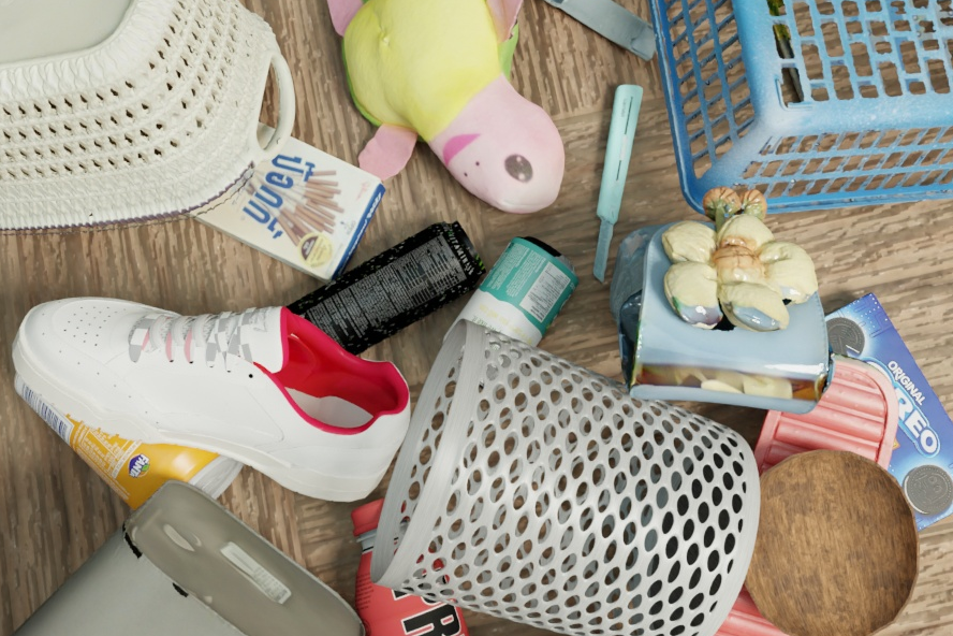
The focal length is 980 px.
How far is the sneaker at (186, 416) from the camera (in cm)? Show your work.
Edge pixels: (13, 386), (409, 389)
Actual size across the view ≈ 23.8 cm
Apparent size = √((409 − 13)² + (389 − 386)²) = 396 px
Distance = focal length × actual size / apparent size = 980 × 23.8 / 396 = 58.9 cm
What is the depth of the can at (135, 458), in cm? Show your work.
Edge pixels: (15, 386), (239, 473)
Actual size across the view ≈ 15.7 cm
Apparent size = √((239 − 15)² + (473 − 386)²) = 240 px
Distance = focal length × actual size / apparent size = 980 × 15.7 / 240 = 64.1 cm
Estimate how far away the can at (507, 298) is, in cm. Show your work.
Edge pixels: (452, 330), (575, 274)
Actual size across the view ≈ 9.1 cm
Apparent size = √((575 − 452)² + (330 − 274)²) = 135 px
Distance = focal length × actual size / apparent size = 980 × 9.1 / 135 = 66.1 cm
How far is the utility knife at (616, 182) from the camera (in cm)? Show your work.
Edge pixels: (629, 84), (600, 281)
Actual size across the view ≈ 14.1 cm
Apparent size = √((629 − 600)² + (281 − 84)²) = 199 px
Distance = focal length × actual size / apparent size = 980 × 14.1 / 199 = 69.4 cm
